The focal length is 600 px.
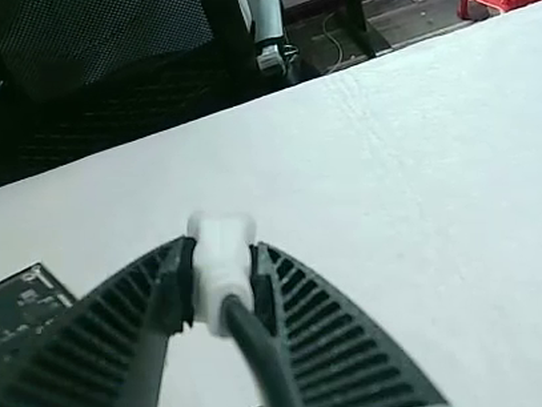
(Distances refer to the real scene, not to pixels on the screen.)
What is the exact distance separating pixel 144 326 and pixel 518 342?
0.20m

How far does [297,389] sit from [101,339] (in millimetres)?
33

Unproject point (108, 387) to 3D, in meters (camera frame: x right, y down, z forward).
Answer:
(-0.024, 0.027, 0.089)

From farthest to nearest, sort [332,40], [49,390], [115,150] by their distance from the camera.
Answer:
[332,40], [115,150], [49,390]

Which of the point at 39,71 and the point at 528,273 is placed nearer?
the point at 528,273

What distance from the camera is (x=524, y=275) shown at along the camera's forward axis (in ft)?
0.92

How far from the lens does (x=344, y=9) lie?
2.22m

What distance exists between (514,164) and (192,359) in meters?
0.20

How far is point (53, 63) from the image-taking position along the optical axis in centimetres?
74.4

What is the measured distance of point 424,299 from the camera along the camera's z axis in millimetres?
286

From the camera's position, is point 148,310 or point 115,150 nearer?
point 148,310

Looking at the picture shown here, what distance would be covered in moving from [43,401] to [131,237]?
0.983ft

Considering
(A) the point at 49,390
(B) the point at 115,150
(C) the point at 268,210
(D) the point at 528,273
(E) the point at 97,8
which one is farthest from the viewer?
(E) the point at 97,8

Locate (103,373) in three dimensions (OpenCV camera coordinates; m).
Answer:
(-0.025, 0.025, 0.091)

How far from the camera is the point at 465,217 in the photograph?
0.32m

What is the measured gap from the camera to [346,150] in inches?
15.17

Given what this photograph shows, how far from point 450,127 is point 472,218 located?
82mm

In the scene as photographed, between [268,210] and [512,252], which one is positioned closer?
[512,252]

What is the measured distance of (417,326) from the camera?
0.28 m

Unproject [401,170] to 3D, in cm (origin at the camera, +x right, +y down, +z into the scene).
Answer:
(7.7, -1.9, 35.6)

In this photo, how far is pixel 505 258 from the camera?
0.29 m

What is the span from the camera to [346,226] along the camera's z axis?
33.4cm

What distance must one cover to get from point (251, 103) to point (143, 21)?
32.0 centimetres
